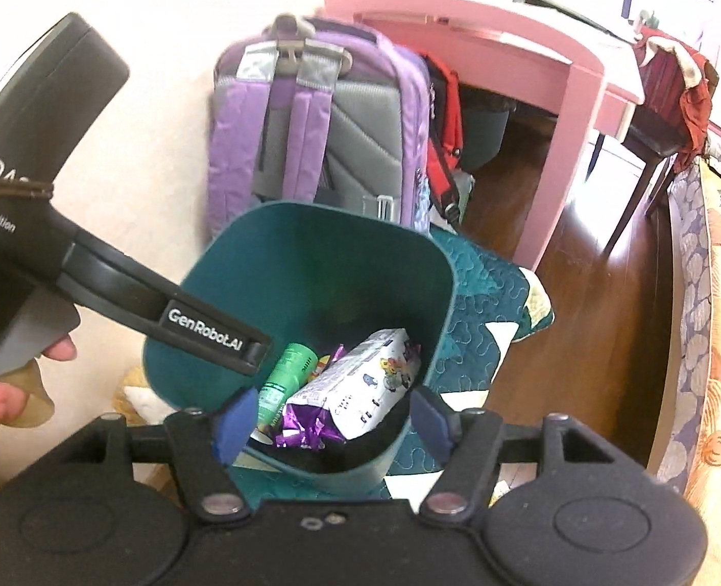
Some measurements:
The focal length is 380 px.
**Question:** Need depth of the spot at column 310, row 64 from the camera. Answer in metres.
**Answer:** The camera is 0.371 metres from the spot at column 310, row 64.

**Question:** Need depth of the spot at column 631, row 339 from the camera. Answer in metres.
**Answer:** The camera is 0.983 metres from the spot at column 631, row 339.

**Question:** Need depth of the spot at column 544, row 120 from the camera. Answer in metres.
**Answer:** The camera is 1.545 metres from the spot at column 544, row 120.

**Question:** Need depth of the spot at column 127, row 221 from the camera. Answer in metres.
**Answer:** The camera is 0.474 metres from the spot at column 127, row 221.

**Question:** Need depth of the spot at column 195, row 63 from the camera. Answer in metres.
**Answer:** The camera is 0.441 metres from the spot at column 195, row 63.

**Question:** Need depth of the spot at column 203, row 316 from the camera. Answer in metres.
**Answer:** The camera is 0.127 metres from the spot at column 203, row 316.

